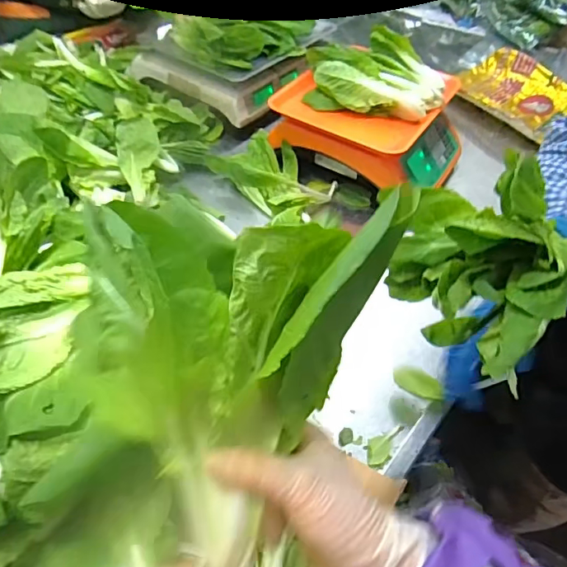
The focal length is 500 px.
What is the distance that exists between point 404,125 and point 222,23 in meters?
0.351

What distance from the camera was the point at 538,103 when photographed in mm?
1034

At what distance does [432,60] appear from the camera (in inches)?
54.66

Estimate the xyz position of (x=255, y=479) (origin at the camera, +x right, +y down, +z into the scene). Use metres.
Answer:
(-0.015, 0.102, 0.262)

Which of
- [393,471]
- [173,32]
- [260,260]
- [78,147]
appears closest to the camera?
[260,260]

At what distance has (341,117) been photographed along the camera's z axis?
774 mm

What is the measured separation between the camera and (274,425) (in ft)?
0.902

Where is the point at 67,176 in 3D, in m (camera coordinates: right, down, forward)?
(-0.311, -0.154, 0.725)

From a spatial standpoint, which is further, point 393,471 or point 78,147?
point 78,147

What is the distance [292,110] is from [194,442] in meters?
0.611

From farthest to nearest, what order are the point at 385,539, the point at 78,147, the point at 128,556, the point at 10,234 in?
the point at 78,147, the point at 10,234, the point at 128,556, the point at 385,539

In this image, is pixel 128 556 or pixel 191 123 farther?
pixel 191 123

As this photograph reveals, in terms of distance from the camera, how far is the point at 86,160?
72.2 centimetres

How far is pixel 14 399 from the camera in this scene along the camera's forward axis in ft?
1.406

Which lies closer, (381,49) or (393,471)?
(393,471)

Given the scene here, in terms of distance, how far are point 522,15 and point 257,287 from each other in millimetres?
1274

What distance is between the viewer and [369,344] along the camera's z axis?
1.005 meters

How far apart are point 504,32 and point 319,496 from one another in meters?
1.307

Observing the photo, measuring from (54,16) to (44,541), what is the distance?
1012 millimetres

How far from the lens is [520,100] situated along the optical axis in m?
1.059

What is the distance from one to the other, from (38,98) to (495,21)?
1072mm

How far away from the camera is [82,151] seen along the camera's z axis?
716 millimetres

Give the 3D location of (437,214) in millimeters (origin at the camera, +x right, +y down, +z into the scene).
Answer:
(136, -61, 445)
